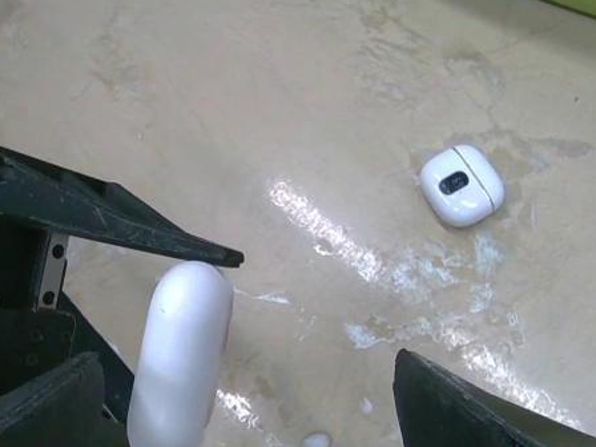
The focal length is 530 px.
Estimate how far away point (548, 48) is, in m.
0.37
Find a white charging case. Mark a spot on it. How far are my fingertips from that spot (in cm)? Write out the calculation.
Where the fingertips would meet: at (246, 362), depth ≈ 14.9 cm
White charging case: at (460, 184), depth ≈ 34.2 cm
Forward = object depth − fingertip depth = 34.2 − 14.9 = 19.3 cm
Right of the fingertips ≈ 13.9 cm
Down from the fingertips ≈ -9.3 cm
Distance = √(forward² + right² + down²) = √(19.3² + 13.9² + (-9.3)²) = 25.5 cm
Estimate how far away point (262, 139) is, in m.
0.42
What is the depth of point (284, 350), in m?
0.38
